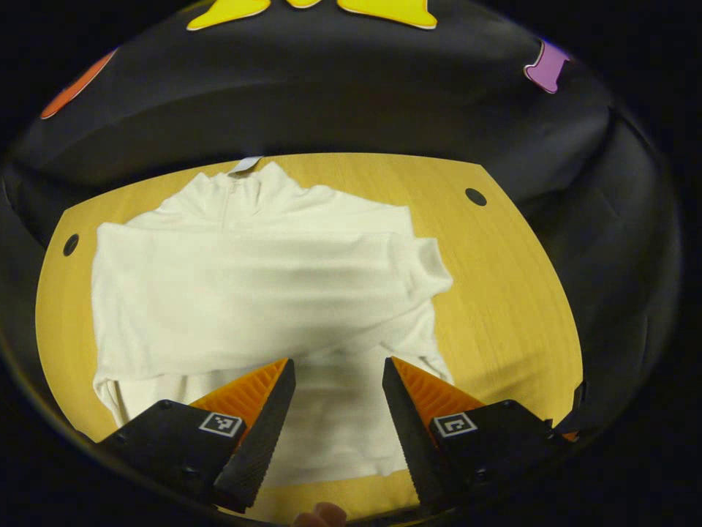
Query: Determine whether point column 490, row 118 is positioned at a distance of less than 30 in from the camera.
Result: Yes.
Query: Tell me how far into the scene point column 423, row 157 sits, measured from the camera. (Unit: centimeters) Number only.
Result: 43.6
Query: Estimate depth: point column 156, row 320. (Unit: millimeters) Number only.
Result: 211
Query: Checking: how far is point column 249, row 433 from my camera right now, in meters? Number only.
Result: 0.061
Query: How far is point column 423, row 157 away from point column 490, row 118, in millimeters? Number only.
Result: 193
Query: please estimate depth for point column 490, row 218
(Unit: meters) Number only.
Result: 0.380
